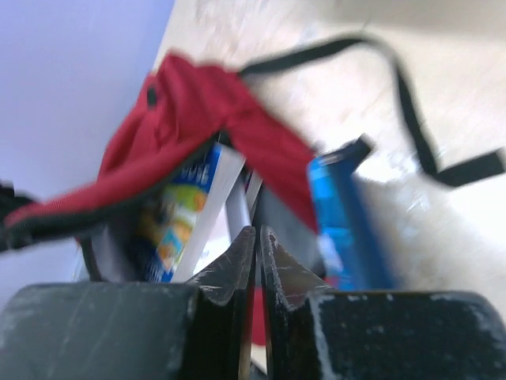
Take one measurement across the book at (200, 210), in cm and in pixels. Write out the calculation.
True size ≈ 16.6 cm
Edge pixels: (139, 270), (239, 174)
Size in pixels = √((239 − 139)² + (270 − 174)²) = 139 px
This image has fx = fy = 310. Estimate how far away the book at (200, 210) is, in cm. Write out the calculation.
Depth = focal length × true size ÷ size in pixels = 310 × 16.6 ÷ 139 = 37.0 cm
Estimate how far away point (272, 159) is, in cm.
33.6
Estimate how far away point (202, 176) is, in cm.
33.5
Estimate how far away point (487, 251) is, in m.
0.291
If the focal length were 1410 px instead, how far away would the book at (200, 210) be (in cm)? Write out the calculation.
Depth = focal length × true size ÷ size in pixels = 1410 × 16.6 ÷ 139 = 168.4 cm
